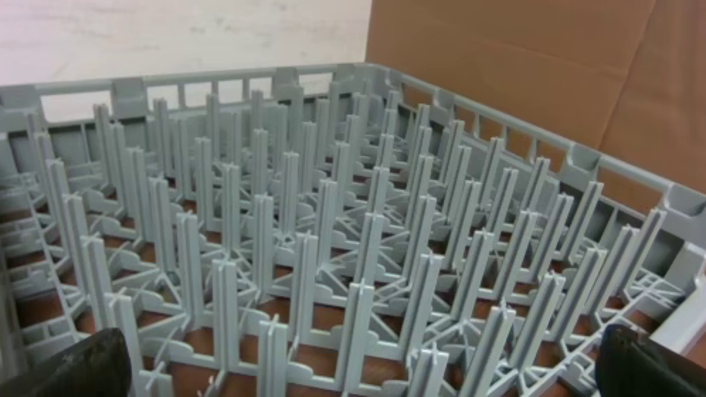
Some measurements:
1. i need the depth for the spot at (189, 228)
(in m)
Close to 0.286 m.
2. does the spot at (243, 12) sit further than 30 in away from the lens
No
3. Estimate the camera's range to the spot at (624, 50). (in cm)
43.6 cm.
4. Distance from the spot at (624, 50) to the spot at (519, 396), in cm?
approx 34.7 cm
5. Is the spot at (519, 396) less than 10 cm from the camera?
No
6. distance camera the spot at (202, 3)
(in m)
Its depth is about 0.571 m.
